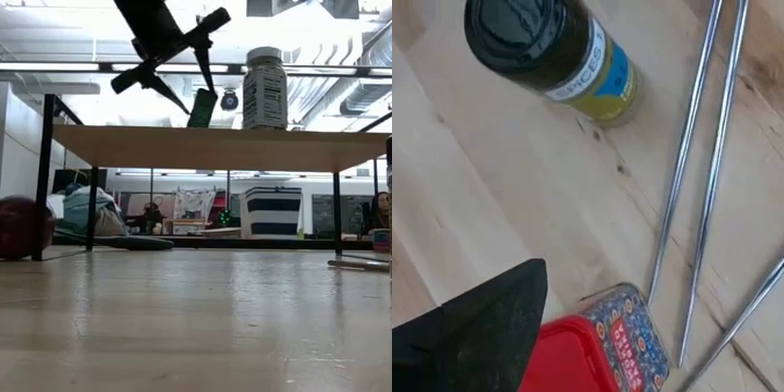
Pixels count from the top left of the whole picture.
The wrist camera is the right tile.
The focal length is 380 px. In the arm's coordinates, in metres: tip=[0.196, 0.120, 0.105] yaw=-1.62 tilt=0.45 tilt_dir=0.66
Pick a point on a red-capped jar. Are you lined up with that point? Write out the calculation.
Red-capped jar: at (601, 348)
Going straight down, the gripper lands at: (718, 238)
Gap right in the picture ≈ -0.042 m
Gap up in the picture ≈ -0.041 m
Picture right, in the arm's axes = (cos(yaw), sin(yaw)) = (cos(-1.62), sin(-1.62)) = (-0.049, -0.999)
Picture up, in the arm's axes = (-sin(yaw), cos(yaw)) = (0.999, -0.049)
Move = gap right × picture right + gap up × picture up = -0.042 × (-0.049, -0.999) + (-0.041) × (0.999, -0.049) = (-0.039, 0.044) m
Goal = tip + move = (0.196, 0.120) + (-0.039, 0.044) = (0.157, 0.164) m
Length of the move = √((-0.039)² + 0.044²) = 0.059 m
Lined up (within 0.02 m)? 0.059 ≥ 0.02, so no
